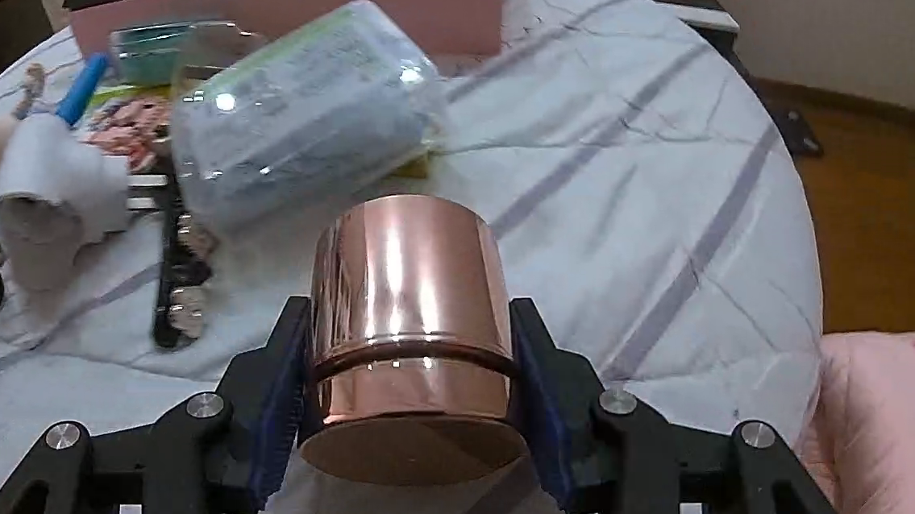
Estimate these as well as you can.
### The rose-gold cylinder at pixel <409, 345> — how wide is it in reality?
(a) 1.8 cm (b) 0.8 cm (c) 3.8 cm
c

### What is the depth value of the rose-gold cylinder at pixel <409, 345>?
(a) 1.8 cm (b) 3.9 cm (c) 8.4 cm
c

